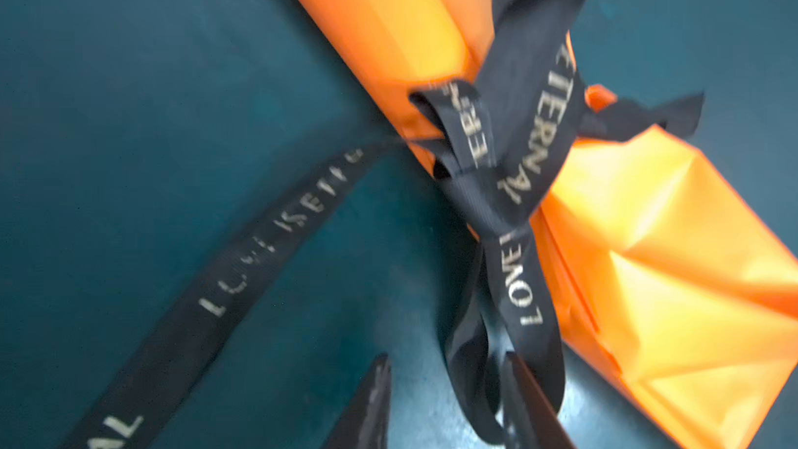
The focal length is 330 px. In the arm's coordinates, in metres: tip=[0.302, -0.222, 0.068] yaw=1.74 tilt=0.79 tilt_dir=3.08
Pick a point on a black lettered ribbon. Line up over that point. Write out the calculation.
Black lettered ribbon: at (515, 148)
Where the gripper would land: (413, 350)
Offset right in the picture ≈ 0.027 m
Offset up in the picture ≈ 0.070 m
Picture right, in the arm's axes = (cos(yaw), sin(yaw)) = (cos(1.74), sin(1.74)) = (-0.168, 0.986)
Picture up, in the arm's axes = (-sin(yaw), cos(yaw)) = (-0.986, -0.168)
Move = offset right · picture right + offset up · picture up = 0.027 · (-0.168, 0.986) + 0.070 · (-0.986, -0.168) = (-0.074, 0.015) m
Target = tip + move = (0.302, -0.222) + (-0.074, 0.015) = (0.228, -0.207) m
Length of the move = √((-0.074)² + 0.015²) = 0.076 m
Lined up before moving (within 0.02 m)? 0.076 ≥ 0.02, so no
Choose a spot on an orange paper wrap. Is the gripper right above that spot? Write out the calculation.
Orange paper wrap: at (387, 6)
Where the gripper would land: (413, 350)
Offset right in the picture ≈ -0.022 m
Offset up in the picture ≈ 0.128 m
Picture right, in the arm's axes = (cos(yaw), sin(yaw)) = (cos(1.74), sin(1.74)) = (-0.168, 0.986)
Picture up, in the arm's axes = (-sin(yaw), cos(yaw)) = (-0.986, -0.168)
Move = offset right · picture right + offset up · picture up = -0.022 · (-0.168, 0.986) + 0.128 · (-0.986, -0.168) = (-0.123, -0.043) m
Target = tip + move = (0.302, -0.222) + (-0.123, -0.043) = (0.179, -0.265) m
Length of the move = √((-0.123)² + (-0.043)²) = 0.130 m
Lined up (within 0.02 m)? 0.130 ≥ 0.02, so no
